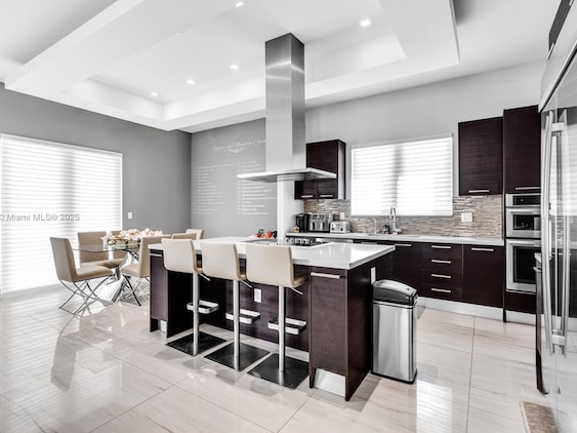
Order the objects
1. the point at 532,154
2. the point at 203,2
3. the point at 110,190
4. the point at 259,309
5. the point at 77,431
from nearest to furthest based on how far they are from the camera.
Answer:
the point at 77,431 < the point at 203,2 < the point at 259,309 < the point at 532,154 < the point at 110,190

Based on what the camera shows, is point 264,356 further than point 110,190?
No

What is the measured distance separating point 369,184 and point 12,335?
4925mm

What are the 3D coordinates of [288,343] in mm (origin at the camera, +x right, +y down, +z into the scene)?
(-5, 1188, 2963)

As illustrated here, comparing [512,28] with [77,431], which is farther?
[512,28]

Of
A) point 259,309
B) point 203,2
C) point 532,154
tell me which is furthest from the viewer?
point 532,154

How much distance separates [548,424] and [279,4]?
375 cm

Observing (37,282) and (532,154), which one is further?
(37,282)

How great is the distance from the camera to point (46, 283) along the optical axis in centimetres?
491

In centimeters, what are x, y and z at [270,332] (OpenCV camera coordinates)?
(-18, 113, 306)

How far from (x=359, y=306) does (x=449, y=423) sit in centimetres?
84

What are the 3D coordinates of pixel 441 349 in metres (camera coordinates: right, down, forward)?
(1.42, 1.24, 3.00)

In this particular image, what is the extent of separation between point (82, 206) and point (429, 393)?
5.71 metres

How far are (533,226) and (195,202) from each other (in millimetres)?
6196

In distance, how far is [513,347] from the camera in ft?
10.0

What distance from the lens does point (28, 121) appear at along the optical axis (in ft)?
15.3

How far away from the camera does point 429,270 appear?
416 centimetres

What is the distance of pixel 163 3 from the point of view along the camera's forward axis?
2.53 m

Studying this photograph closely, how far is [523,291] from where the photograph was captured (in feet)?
12.0

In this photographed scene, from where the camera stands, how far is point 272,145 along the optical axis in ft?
12.1

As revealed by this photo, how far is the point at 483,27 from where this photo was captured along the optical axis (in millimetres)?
3267

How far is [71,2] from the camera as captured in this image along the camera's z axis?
2.92 meters

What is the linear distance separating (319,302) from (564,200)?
57.3 inches
